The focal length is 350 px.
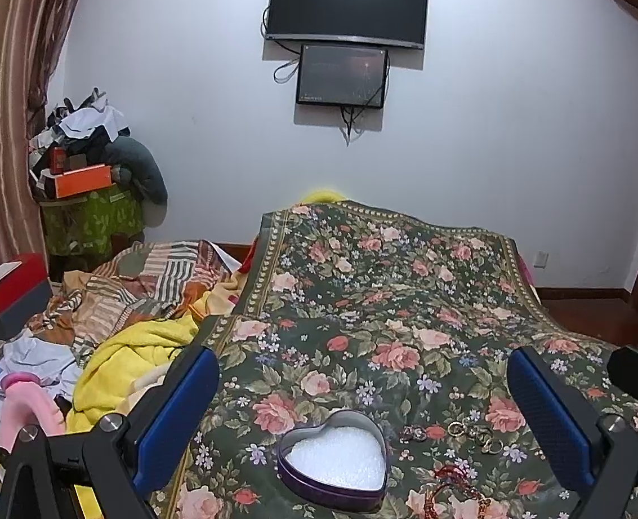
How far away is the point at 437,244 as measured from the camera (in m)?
0.915

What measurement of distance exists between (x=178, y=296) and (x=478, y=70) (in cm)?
163.6

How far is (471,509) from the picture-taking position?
23.1cm

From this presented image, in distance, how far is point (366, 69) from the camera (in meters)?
1.375

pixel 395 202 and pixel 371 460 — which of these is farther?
pixel 395 202

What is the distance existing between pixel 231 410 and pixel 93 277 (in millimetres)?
799

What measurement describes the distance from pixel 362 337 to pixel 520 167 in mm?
1593

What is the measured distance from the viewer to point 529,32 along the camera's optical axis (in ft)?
4.150

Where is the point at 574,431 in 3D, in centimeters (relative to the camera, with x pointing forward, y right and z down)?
(6.0, 6.1, 4.4)

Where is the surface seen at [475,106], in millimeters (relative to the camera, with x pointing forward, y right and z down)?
(1461, 754, -757)

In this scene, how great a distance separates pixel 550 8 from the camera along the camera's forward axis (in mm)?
1182

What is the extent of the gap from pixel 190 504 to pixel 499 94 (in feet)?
6.168

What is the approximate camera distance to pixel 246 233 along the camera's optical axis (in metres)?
1.802

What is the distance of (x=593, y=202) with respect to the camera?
61.97 inches

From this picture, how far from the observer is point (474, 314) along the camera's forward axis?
2.364ft

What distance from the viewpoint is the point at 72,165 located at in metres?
1.237

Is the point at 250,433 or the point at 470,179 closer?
the point at 250,433

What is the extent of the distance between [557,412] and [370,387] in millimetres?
333

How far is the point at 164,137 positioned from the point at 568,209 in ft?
7.512

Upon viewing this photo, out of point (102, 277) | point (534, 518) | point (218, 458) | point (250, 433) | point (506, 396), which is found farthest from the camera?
point (102, 277)

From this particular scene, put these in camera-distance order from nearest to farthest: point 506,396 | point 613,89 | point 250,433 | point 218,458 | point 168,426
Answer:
point 168,426 < point 218,458 < point 250,433 < point 506,396 < point 613,89

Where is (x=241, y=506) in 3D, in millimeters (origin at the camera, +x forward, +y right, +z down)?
(242, -76, 215)

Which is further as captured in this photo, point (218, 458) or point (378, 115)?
point (378, 115)
